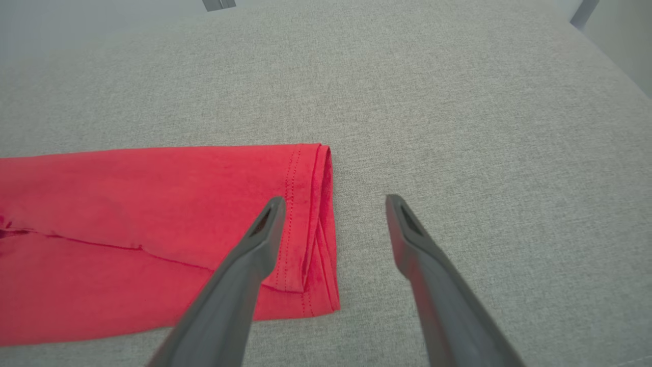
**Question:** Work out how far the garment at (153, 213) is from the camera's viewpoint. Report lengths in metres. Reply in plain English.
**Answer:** Approximately 0.173 meters.

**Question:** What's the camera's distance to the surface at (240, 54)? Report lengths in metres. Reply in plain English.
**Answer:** 0.273 meters from the camera.

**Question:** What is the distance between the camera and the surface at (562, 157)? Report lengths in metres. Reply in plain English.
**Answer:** It's roughly 0.188 meters from the lens.

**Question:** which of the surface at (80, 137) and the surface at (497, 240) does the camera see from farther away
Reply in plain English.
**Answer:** I think the surface at (80, 137).

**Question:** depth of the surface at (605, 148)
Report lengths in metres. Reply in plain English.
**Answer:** 0.189 meters from the camera.

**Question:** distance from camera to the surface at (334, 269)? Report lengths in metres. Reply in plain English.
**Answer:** 0.160 meters or so.

